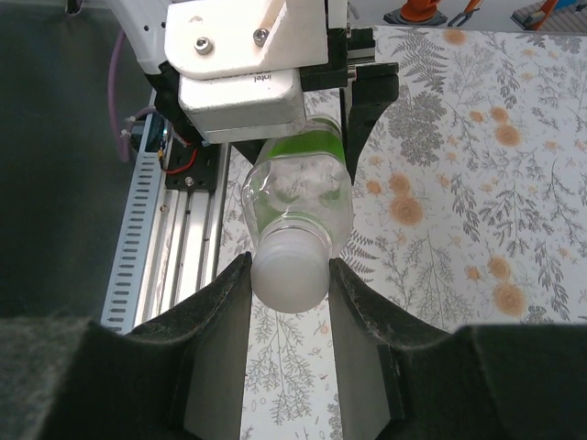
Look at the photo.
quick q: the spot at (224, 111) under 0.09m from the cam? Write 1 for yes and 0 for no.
0
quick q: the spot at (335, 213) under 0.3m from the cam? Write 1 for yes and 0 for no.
1
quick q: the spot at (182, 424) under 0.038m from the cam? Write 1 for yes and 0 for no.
0
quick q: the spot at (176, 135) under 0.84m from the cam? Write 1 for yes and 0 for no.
1
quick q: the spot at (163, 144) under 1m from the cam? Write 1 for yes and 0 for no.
1
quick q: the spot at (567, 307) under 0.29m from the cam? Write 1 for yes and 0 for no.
0
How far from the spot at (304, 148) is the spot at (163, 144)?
0.403m
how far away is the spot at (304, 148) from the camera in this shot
0.192m
